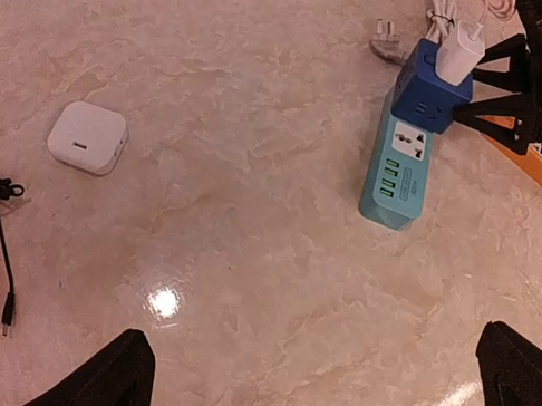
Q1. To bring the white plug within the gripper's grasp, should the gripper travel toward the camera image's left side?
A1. no

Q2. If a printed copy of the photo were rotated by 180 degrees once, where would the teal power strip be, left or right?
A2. left

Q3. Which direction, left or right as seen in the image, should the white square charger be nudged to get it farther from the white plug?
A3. left

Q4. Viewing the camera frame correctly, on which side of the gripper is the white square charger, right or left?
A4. left

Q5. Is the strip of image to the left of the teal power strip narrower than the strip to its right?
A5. no

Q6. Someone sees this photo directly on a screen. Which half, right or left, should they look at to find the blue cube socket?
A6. right

